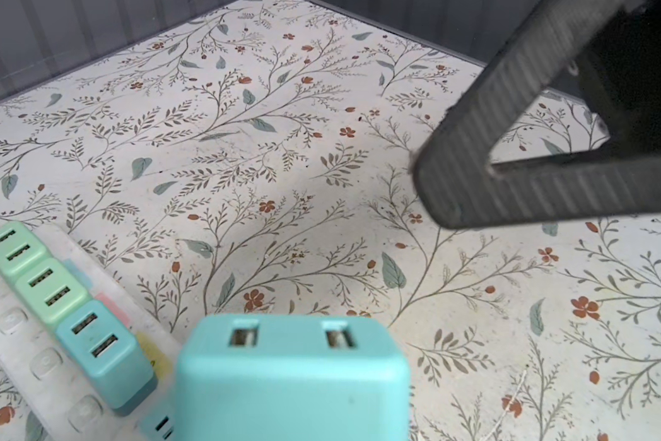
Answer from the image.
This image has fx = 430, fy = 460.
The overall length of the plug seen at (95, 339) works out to 6 centimeters.
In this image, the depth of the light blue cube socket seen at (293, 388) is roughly 7 centimeters.
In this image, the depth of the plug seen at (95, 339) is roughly 21 centimeters.
